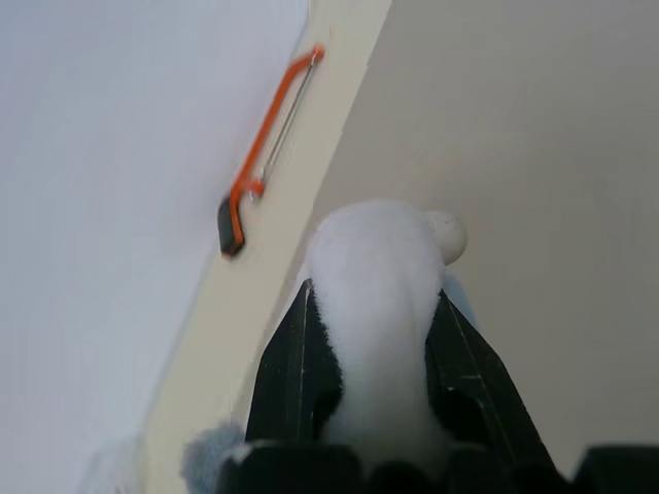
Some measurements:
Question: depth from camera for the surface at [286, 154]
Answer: 0.448 m

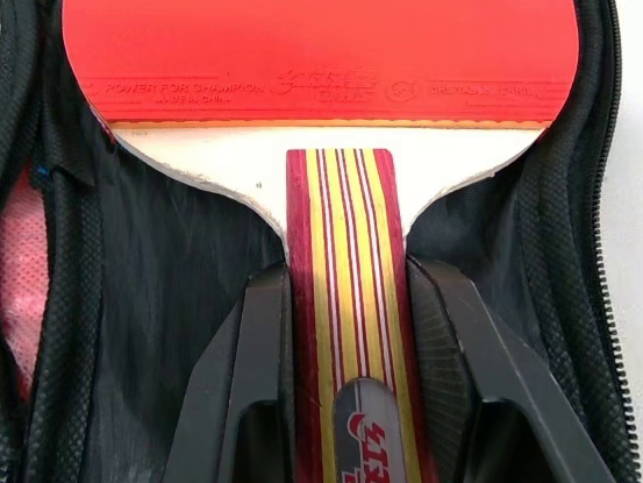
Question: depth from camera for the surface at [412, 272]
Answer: 0.088 m

